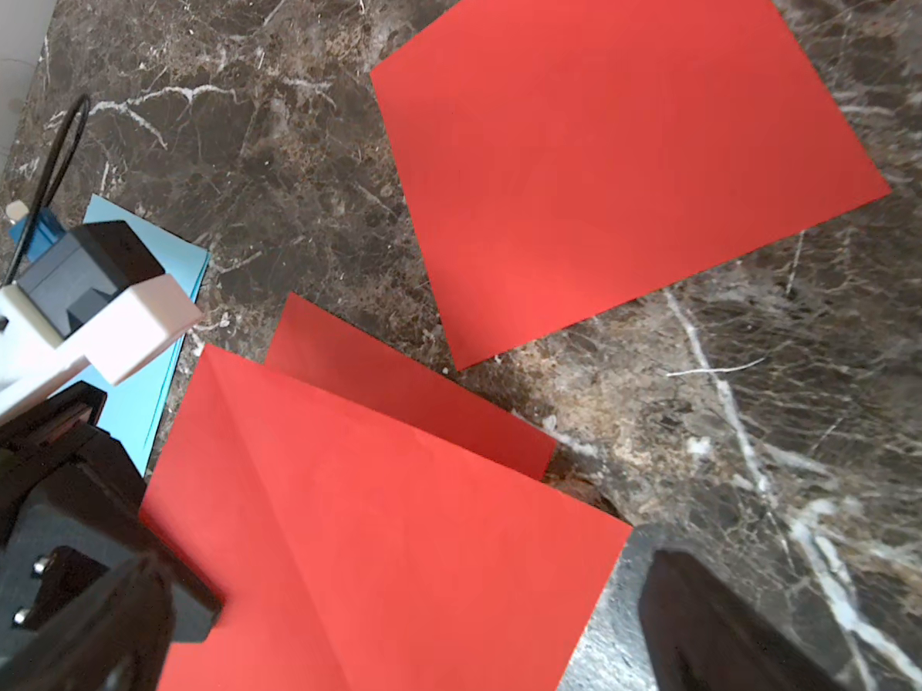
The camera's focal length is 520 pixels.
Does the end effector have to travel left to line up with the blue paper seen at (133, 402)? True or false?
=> True
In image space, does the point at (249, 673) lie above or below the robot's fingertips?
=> In the shot, the point at (249, 673) is below the robot's fingertips.
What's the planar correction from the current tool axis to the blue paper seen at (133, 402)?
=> Move the gripper 8.5 in to the left and 6.7 in down.
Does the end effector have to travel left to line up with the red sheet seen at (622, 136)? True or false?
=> False
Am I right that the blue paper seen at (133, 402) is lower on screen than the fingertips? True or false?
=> False.
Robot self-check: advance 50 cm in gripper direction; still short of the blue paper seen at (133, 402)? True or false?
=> False
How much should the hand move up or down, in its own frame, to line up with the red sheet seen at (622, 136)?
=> For the arm to point straight at the red sheet seen at (622, 136), its up/down shift in the gripper frame is 1.5 in up.
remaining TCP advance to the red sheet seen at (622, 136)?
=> Still 7.5 in.
